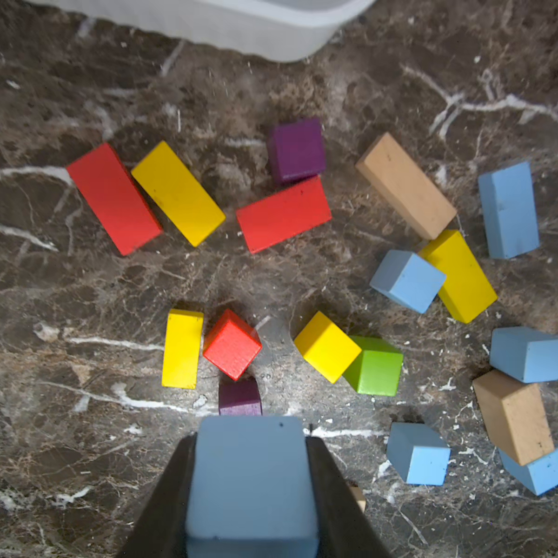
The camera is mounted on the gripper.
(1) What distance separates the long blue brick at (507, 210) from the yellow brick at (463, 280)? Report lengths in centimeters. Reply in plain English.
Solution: A straight line from the long blue brick at (507, 210) to the yellow brick at (463, 280) would be 5.5 cm long.
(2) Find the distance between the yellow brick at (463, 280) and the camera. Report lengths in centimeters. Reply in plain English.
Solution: The yellow brick at (463, 280) appears at a camera distance of 22.8 cm.
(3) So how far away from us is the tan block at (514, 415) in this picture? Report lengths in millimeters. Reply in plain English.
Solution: The range from the camera to the tan block at (514, 415) is 232 mm.
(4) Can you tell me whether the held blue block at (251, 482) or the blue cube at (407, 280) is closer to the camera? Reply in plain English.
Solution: From the camera's viewpoint, the closer of the held blue block at (251, 482) and the blue cube at (407, 280) is the held blue block.
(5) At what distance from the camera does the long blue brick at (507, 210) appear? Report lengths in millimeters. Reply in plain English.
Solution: From the viewpoint of this photo, the long blue brick at (507, 210) is 223 mm away.
